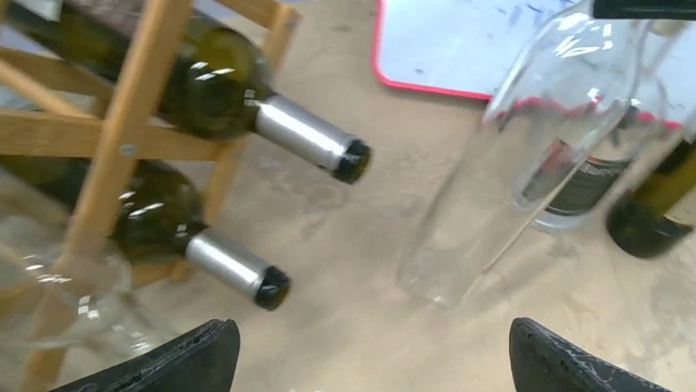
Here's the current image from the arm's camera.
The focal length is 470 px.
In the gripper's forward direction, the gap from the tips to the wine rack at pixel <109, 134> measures 132 mm.
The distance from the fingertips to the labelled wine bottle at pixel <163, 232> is 224 mm.
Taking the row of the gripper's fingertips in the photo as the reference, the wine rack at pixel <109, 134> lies above it.
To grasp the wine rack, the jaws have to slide left.
